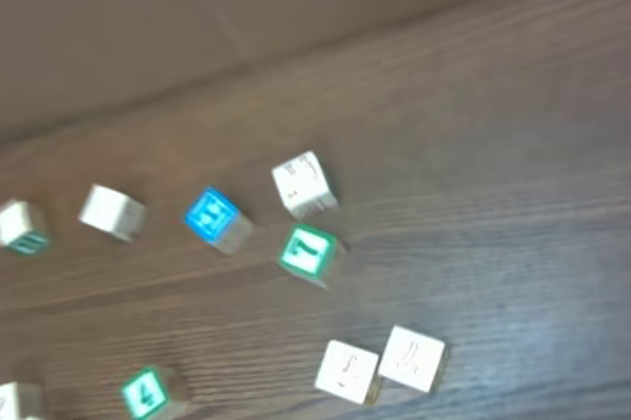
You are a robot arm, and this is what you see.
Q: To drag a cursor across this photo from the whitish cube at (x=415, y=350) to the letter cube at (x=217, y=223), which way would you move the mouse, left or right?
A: Left
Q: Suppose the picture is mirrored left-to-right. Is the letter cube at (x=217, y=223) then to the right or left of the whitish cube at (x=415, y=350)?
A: Right
